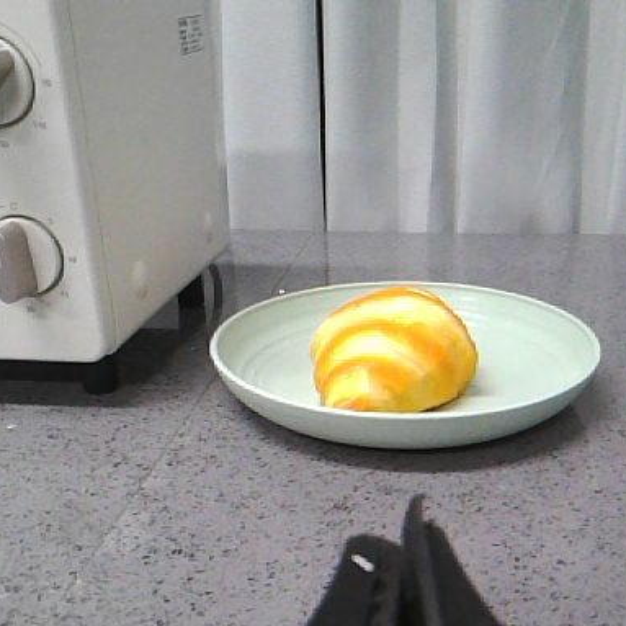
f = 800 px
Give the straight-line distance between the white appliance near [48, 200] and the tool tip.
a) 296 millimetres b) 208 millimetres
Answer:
a
